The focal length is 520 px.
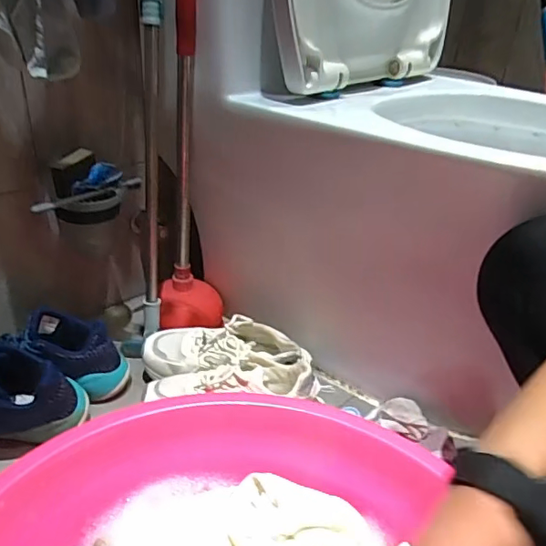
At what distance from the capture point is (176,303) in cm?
86.9

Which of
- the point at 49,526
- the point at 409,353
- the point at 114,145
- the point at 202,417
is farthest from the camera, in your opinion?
the point at 114,145

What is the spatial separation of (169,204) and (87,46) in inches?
11.45

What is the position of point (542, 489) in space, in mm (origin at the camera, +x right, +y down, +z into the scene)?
(150, 121, 300)

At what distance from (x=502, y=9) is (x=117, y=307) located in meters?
1.18

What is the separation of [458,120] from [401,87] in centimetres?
10.3

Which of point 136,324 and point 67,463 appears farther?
point 136,324

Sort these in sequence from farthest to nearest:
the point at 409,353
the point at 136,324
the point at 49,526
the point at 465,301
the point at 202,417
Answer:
the point at 136,324
the point at 409,353
the point at 465,301
the point at 202,417
the point at 49,526

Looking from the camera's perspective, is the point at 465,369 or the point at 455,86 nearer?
the point at 465,369

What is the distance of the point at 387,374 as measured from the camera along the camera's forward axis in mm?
784

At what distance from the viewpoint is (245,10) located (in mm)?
770

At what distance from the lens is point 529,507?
0.30 metres

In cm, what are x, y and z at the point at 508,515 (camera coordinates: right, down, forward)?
(12.9, 13.5, 29.4)

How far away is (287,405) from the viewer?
0.55 m

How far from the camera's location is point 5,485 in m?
0.43

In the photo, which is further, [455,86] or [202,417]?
[455,86]

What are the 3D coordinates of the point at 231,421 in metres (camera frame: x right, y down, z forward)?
(-0.044, 0.158, 0.545)

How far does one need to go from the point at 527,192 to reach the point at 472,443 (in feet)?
1.22

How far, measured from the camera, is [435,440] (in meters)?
0.69

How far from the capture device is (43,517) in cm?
45.4

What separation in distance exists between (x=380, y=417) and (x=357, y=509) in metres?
0.21

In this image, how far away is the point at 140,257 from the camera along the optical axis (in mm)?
982

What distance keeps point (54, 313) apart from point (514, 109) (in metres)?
0.75
